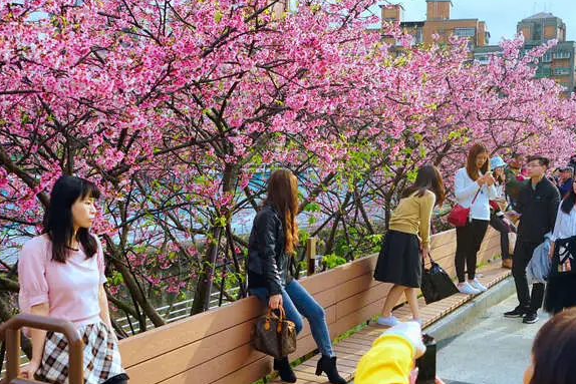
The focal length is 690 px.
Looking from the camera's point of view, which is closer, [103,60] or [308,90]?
[103,60]

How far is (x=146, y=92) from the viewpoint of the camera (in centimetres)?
461

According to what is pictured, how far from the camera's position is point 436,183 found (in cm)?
695

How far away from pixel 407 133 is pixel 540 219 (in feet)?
9.18

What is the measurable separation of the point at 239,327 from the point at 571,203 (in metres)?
3.55

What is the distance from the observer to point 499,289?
352 inches

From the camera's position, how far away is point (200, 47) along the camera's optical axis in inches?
196

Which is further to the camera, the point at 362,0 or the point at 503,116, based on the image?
the point at 503,116

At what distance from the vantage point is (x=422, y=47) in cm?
1048

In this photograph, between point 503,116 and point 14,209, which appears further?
point 503,116

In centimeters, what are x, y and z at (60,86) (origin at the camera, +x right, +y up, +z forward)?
(-129, 60, 413)

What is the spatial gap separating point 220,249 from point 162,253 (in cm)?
74

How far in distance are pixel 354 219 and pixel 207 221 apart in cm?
336

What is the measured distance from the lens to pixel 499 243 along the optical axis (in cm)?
1165

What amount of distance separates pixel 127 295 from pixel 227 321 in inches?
183

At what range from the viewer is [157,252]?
7.21 m

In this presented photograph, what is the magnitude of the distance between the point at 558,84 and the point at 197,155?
1351 cm

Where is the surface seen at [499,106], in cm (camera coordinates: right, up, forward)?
(390, 158, 1261)

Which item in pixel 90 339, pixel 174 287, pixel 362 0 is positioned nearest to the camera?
pixel 90 339

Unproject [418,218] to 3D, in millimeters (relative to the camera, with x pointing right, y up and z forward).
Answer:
(1299, -258, 6793)

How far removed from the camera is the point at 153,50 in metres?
4.63

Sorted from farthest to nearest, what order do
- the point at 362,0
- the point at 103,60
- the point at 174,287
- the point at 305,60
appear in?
the point at 174,287
the point at 362,0
the point at 305,60
the point at 103,60

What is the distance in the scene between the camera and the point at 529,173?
7683mm
